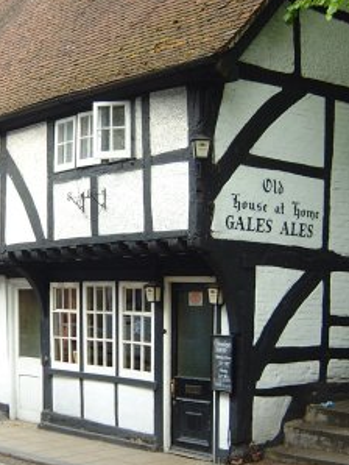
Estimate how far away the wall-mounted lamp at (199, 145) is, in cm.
989.8
